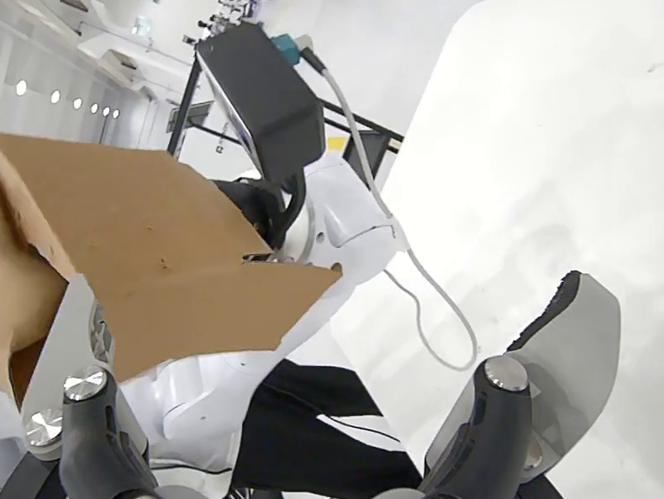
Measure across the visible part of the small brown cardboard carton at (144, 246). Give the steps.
True span ≈ 11.4 cm
Edge pixels: (131, 376), (155, 151)
Apparent span = √((155 - 131)² + (376 - 151)²) = 226 px
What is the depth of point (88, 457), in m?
0.070
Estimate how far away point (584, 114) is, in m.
0.386
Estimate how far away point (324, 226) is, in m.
0.287
